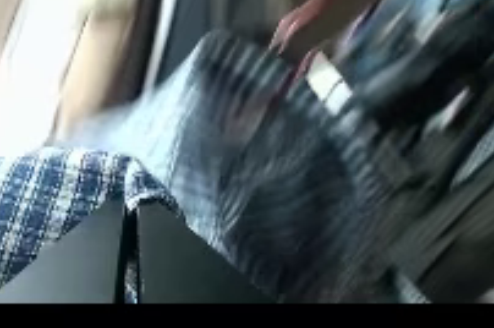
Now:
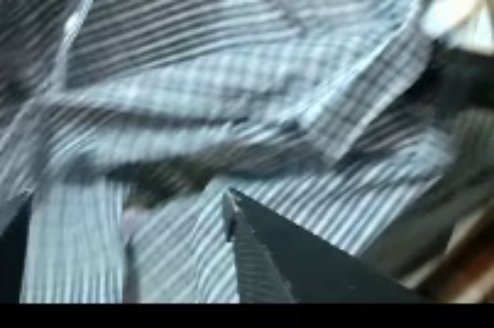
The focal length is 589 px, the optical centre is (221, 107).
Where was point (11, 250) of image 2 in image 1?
on the gripper
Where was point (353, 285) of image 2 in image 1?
on the gripper
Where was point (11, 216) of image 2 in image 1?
on the gripper
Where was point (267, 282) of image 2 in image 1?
on the gripper
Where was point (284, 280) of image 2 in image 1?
on the gripper
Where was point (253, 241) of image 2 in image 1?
on the gripper
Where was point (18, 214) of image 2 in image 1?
on the gripper
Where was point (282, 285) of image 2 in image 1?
on the gripper
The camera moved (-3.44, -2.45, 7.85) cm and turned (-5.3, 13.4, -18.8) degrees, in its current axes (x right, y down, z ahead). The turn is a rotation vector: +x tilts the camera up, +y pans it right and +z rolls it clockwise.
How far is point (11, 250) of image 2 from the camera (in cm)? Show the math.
Match in image 1: it moves with the camera, so can't triangulate
Depth by eye ~ 13.8 cm
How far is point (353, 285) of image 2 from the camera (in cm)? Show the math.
Match in image 1: it moves with the camera, so can't triangulate
Depth by eye ~ 10.6 cm
